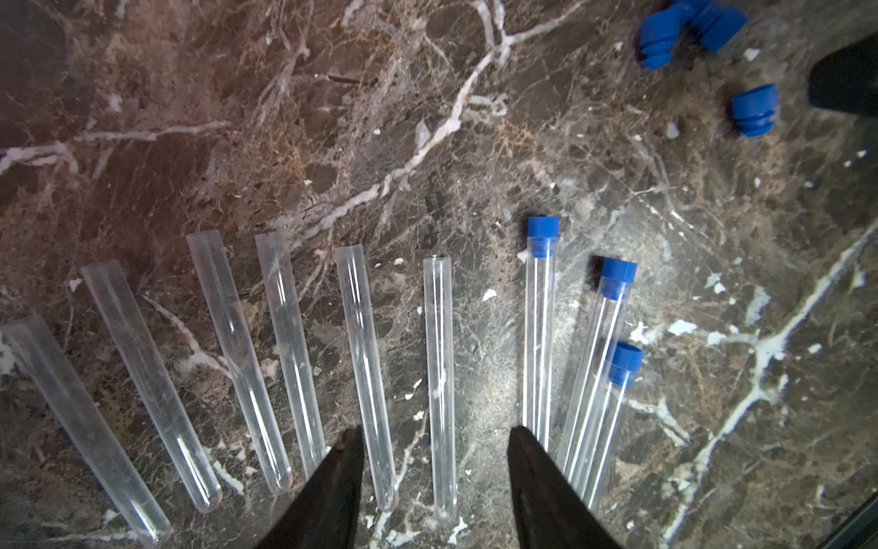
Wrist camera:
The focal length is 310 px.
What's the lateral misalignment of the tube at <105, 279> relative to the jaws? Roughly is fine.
Should be 19 centimetres to the left.

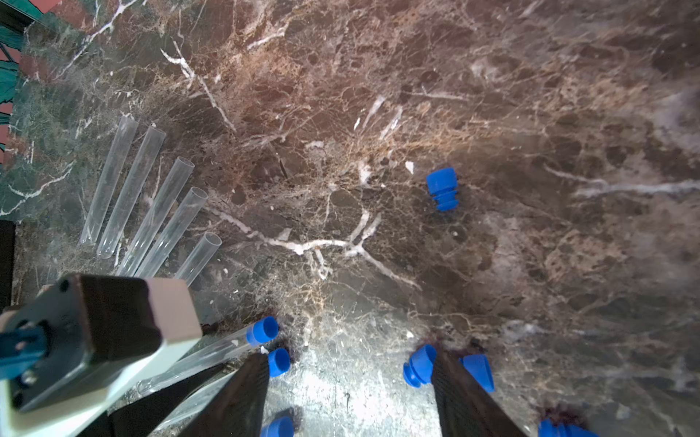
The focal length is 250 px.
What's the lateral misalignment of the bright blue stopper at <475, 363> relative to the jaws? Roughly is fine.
Should be 6 centimetres to the right.

